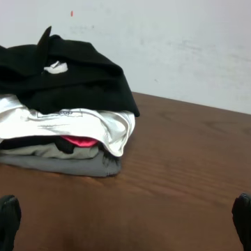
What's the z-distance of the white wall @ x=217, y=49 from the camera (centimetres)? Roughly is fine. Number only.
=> 55
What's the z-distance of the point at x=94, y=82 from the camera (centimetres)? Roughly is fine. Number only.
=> 29
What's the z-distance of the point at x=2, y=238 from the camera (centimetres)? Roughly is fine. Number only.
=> 8
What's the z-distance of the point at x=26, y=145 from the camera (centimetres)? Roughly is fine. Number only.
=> 32
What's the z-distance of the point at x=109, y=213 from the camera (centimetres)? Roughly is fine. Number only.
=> 29
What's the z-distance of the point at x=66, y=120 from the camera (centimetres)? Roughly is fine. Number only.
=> 29
